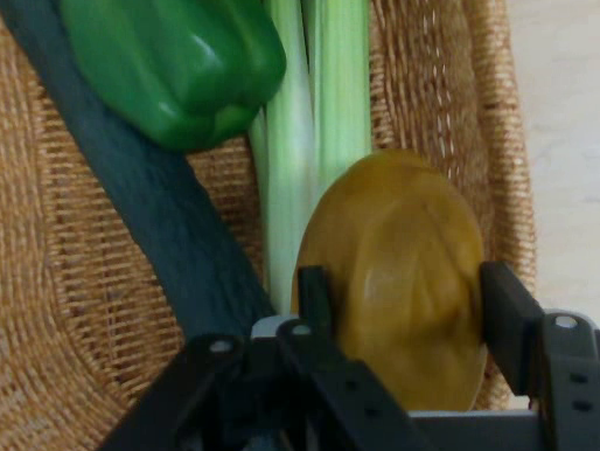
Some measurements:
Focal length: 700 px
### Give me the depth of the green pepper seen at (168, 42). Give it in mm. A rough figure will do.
254 millimetres

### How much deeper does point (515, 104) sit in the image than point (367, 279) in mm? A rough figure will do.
64 millimetres

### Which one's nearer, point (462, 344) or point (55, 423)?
Point (462, 344)

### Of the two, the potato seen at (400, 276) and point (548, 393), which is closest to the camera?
Point (548, 393)

